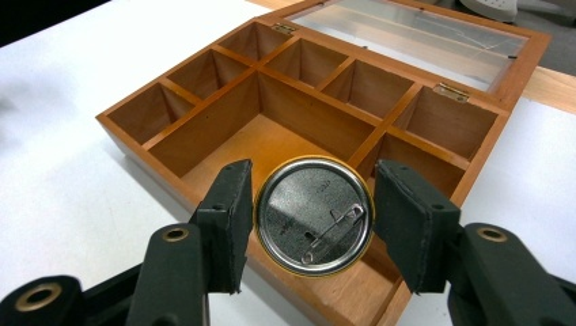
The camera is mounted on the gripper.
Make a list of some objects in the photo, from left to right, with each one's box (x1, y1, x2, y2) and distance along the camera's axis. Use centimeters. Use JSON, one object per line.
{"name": "wooden compartment box", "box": [98, 0, 547, 325], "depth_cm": 32.1}
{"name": "silver safety pin", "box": [302, 204, 365, 265], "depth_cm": 10.5}

